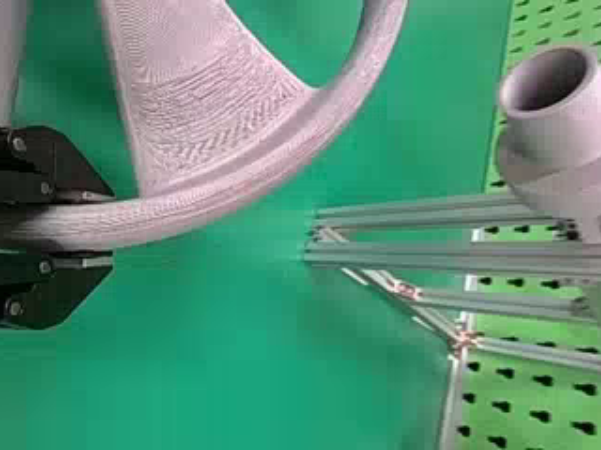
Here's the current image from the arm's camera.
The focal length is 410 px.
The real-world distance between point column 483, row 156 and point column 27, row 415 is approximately 823 mm.
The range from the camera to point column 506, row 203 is 309 mm.
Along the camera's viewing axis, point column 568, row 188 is 185 mm out.
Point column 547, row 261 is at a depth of 280 mm.
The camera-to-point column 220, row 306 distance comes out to 346 mm.
